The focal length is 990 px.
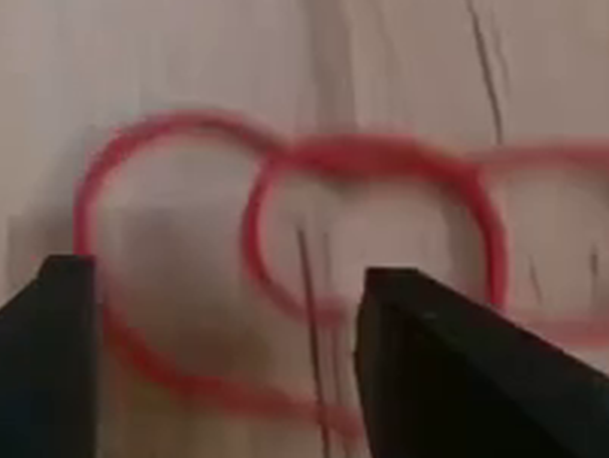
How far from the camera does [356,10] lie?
0.405 ft

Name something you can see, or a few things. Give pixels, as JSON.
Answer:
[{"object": "single twisted red band", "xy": [377, 153]}]

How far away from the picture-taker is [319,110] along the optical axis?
0.121m

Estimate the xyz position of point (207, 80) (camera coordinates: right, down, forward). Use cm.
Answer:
(-1.2, -1.8, 12.0)

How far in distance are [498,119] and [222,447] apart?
0.051 metres

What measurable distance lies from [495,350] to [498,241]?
0.038 metres

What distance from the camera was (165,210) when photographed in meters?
0.117

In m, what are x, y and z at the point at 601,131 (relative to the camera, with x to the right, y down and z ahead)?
(0.035, -0.012, 0.125)

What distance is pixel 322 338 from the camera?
117 mm

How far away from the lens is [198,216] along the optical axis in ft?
0.384

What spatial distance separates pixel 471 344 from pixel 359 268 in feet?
0.111

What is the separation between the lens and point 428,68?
123 mm

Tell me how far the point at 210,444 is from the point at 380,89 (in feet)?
0.153

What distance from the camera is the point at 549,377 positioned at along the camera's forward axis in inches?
3.17

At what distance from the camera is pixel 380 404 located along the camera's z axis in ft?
0.324
